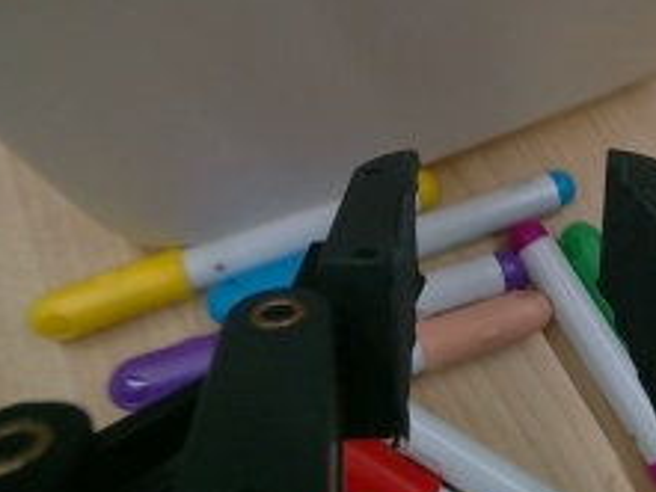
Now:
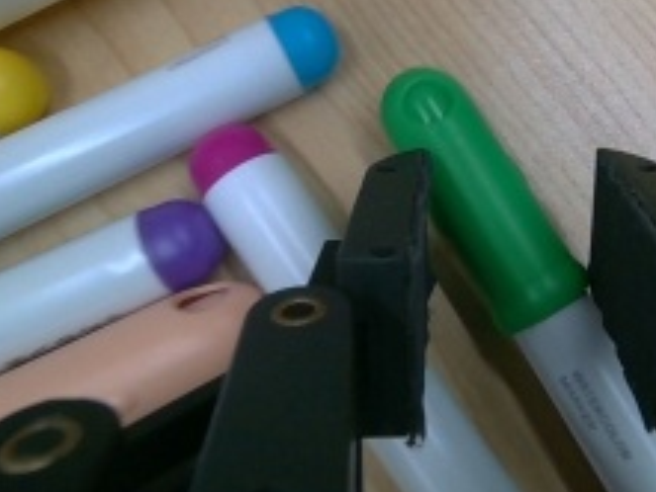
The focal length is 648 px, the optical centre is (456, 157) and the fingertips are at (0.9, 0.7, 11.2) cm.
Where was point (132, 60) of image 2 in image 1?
[471, 188]
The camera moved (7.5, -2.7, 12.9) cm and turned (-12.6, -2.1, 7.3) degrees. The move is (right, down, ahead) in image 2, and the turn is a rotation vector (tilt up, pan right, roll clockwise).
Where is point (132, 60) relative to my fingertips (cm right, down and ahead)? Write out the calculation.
Same point in image 1: (471, 188)
Lens distortion: small
With the camera's turn undone = (471, 188) rotated by (12.6, 2.1, -7.3) degrees = (490, 41)
Disparity in x = 490 - 132 = 358 px
Pixels from centre = 490 - 456 = 34 px
Depth = (focal length × move right - pixels from centre × move ahead) / disparity = (648 × 7.5 - 34 × 12.9) / 358 = (4860 - 438.6) / 358 = 4421.4 / 358 = 12.4 cm
Right of the camera = (x - centre x) × depth / focal length = (132 - 456) × 12.4 / 648 = -6.2 cm
Down from the camera = (y - centre y) × depth / focal length = (60 - 157) × 12.4 / 648 = -1.9 cm
From the fingertips = (right, down, depth) - fingertips = (-6.2, -1.9, 12.4) - (0.9, 0.7, 11.2) = (-7.1, -2.6, 1.2) cm
Between the fingers? no
